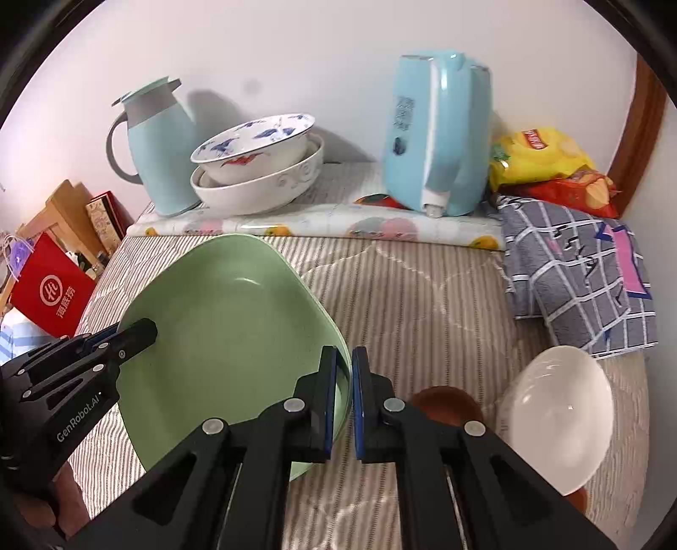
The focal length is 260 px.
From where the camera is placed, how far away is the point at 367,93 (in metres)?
0.32

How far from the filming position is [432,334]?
0.766 ft

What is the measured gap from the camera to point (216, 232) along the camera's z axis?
32.3cm

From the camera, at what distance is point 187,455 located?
0.05 meters

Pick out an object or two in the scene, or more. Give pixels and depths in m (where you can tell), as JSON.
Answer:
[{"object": "blue electric kettle", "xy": [436, 135], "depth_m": 0.184}, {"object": "yellow snack bag", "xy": [537, 159], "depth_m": 0.254}, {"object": "white bowl", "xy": [558, 410]}, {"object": "red paper bag", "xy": [51, 291]}, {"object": "grey checked cloth", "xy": [579, 279]}, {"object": "brown dish", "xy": [448, 406], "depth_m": 0.173}]

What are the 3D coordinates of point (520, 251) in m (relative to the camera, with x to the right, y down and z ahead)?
(0.181, -0.038, 0.221)

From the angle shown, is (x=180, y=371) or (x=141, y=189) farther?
(x=141, y=189)

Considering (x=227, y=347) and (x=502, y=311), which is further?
(x=502, y=311)

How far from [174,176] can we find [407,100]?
36.0 centimetres

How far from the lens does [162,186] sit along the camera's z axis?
33.0 centimetres

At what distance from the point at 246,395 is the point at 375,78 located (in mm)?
424

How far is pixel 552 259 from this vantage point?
0.625 feet

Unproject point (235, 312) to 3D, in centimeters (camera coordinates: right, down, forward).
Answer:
(-6.9, 1.6, 15.4)

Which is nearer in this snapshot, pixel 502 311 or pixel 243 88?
pixel 502 311

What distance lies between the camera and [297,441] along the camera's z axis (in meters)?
0.07

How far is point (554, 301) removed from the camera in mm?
182

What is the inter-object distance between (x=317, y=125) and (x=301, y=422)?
1.440 ft

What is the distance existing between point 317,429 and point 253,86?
471mm
